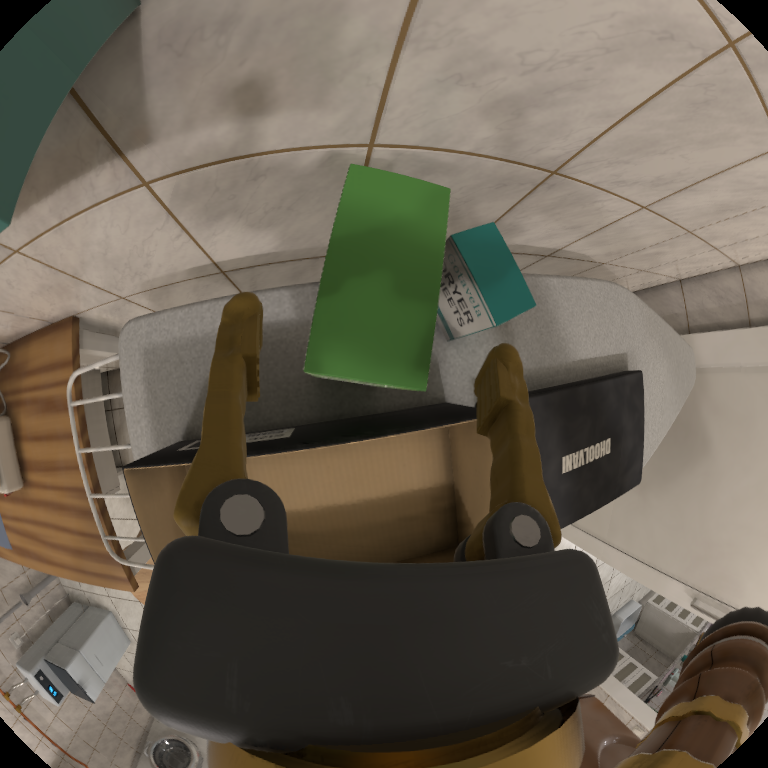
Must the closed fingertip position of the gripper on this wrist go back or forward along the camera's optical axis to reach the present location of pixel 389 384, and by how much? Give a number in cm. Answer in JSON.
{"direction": "forward", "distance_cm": 2.4}

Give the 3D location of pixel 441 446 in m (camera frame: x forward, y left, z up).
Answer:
(0.340, -0.065, -0.071)

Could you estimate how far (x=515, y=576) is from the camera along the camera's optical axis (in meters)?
0.043

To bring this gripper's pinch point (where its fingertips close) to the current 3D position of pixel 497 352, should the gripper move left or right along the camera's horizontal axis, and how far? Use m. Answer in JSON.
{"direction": "right", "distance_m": 0.053}

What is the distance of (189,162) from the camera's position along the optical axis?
0.541 ft

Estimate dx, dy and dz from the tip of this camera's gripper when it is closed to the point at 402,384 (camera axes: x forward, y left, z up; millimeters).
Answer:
(25, -12, -19)

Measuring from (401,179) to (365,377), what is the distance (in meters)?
0.123

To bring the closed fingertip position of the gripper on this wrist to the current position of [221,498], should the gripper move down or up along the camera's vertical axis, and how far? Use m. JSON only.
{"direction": "down", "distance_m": 0.042}

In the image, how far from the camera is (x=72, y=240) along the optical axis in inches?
7.03

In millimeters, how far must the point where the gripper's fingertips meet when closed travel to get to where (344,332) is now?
27

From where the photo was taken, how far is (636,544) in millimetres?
863

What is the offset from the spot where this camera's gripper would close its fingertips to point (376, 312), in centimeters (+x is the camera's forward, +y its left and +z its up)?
(2.2, 0.1, 1.8)

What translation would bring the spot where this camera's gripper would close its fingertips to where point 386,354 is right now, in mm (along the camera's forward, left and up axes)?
(23, -4, -4)

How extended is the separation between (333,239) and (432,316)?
0.069 m

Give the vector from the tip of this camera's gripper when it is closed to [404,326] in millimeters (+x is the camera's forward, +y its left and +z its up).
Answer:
(25, -14, 11)

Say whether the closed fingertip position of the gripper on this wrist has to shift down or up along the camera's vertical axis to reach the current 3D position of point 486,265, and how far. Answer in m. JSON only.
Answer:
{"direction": "up", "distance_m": 0.080}

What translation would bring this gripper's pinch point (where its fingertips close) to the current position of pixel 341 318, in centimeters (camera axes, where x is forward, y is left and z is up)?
(1.9, 1.9, 1.5)

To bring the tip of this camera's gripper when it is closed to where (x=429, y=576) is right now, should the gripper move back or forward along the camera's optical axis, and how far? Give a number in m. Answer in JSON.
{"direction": "back", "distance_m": 0.093}

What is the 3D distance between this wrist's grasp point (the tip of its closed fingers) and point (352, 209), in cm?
8.3

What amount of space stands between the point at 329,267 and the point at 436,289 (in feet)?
0.195
